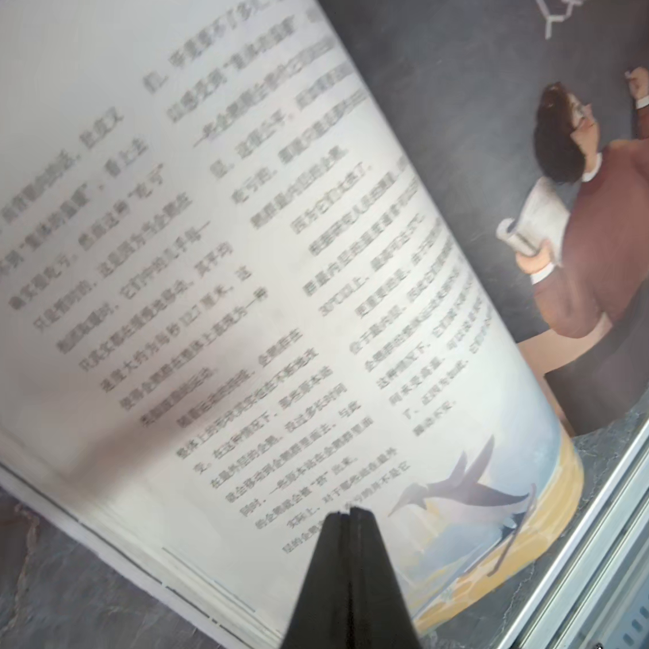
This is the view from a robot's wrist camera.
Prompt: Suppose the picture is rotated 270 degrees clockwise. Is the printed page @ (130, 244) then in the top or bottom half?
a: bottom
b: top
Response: a

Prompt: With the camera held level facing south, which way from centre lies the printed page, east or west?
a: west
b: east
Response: b

